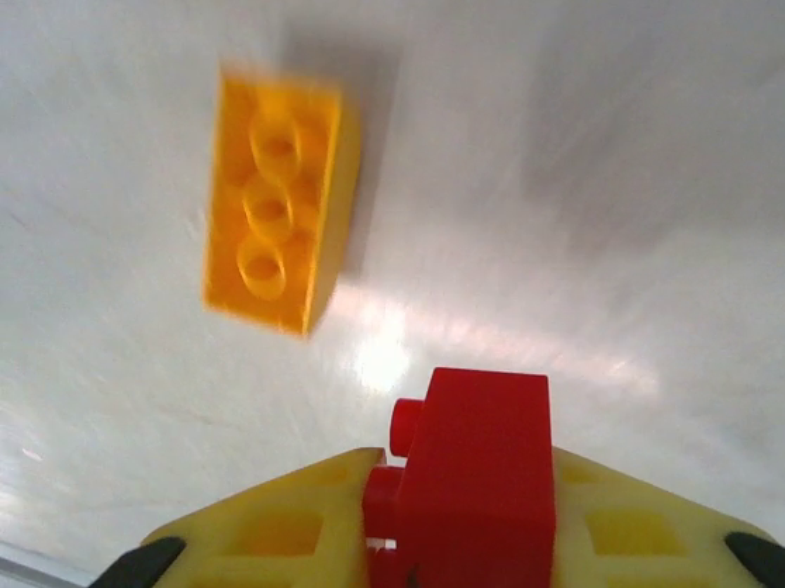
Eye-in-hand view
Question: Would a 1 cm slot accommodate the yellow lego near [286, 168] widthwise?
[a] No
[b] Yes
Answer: [a]

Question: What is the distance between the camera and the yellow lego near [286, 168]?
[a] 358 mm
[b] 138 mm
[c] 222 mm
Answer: [b]

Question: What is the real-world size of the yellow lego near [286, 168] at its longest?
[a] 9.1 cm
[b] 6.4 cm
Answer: [b]

